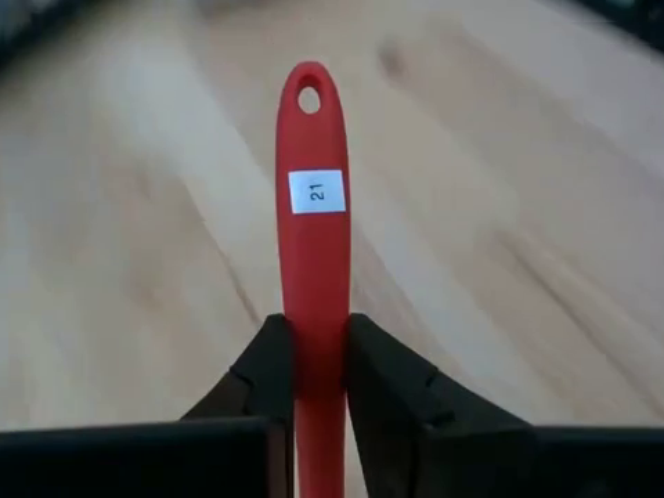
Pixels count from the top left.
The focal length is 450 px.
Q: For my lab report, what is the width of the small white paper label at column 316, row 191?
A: Just about 1.3 centimeters.
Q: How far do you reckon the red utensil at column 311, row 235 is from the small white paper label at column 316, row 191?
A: Best guess: 1.0 centimeters.
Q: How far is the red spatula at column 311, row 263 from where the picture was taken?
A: Maybe 10.3 centimeters.
